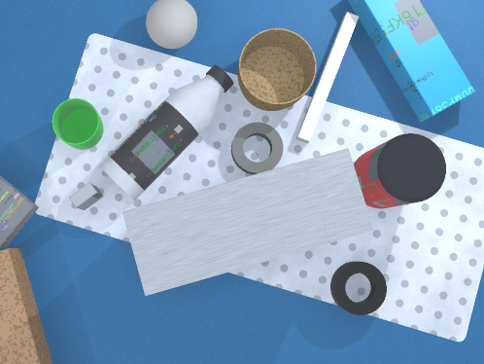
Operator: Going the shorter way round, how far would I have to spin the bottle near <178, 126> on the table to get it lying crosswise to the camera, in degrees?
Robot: Roughly 46°
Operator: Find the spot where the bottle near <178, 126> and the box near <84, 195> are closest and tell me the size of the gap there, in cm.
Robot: Roughly 1.8 centimetres
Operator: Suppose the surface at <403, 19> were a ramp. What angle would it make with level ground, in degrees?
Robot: Roughly 0°
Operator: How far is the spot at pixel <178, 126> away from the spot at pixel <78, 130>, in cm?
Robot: Roughly 12.2 centimetres
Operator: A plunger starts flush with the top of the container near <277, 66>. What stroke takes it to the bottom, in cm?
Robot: Roughly 5.4 centimetres
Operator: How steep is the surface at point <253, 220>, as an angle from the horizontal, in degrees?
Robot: Roughly 0°
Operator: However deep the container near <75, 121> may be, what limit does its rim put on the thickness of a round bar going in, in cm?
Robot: Roughly 4.7 centimetres
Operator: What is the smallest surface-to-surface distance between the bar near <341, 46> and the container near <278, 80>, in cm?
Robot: Roughly 1.1 centimetres
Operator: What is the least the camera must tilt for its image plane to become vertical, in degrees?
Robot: Roughly 83°
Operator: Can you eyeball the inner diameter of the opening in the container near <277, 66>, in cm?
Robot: Roughly 7.8 centimetres
